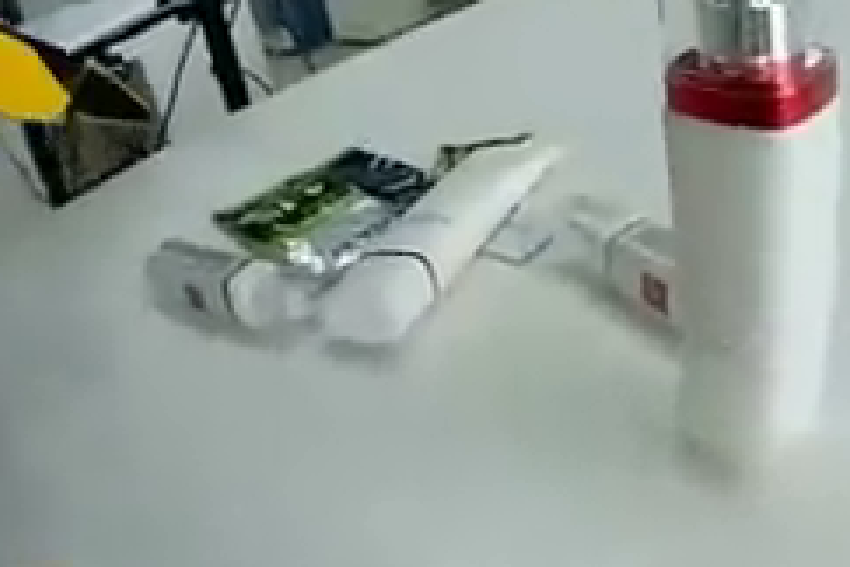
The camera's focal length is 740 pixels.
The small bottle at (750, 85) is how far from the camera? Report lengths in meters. Roughly 0.162m.
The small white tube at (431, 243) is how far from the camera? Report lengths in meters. Roughly 0.338m.
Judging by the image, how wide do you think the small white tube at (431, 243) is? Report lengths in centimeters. Roughly 4.1cm.
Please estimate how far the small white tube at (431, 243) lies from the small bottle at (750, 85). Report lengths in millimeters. That's roughly 200mm.
